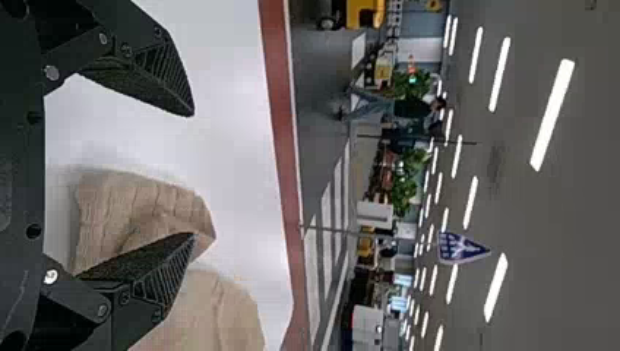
What depth does the camera see the spot at (288, 193) at, in cm? Roughly is fine. Reply in plain English. -> Maybe 329 cm.
For this image, determine the depth of the spot at (266, 31). Use cm. Roughly is fine. Reply in plain English. -> That's 249 cm.
closer one? the spot at (328, 233) / the spot at (269, 38)
Reply in plain English. -> It's the spot at (269, 38).
In this image, which is closer: the spot at (610, 230) or the spot at (357, 151)? Reply in plain English. -> The spot at (610, 230) is nearer the lens.
Guess how far the spot at (240, 113) is from the lens. Use cm. Roughly is fine. Reply in plain English. -> Roughly 51 cm.
